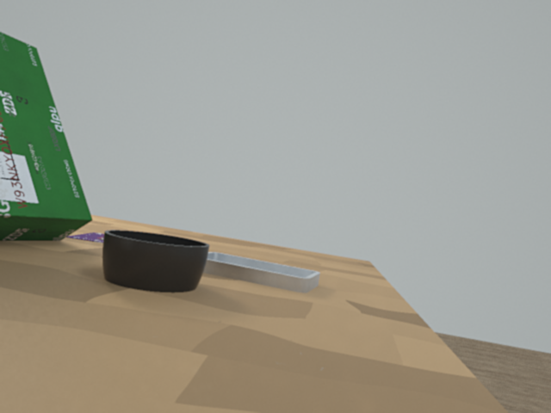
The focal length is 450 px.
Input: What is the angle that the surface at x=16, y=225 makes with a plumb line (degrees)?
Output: 55
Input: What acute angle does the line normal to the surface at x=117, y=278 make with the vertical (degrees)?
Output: 74
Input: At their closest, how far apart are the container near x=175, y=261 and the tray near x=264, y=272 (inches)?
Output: 1.7
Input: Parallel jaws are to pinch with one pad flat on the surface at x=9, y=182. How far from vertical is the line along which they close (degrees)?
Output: 55
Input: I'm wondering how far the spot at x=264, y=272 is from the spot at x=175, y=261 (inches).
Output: 4.2
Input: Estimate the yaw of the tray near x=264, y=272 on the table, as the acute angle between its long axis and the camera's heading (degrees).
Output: 74
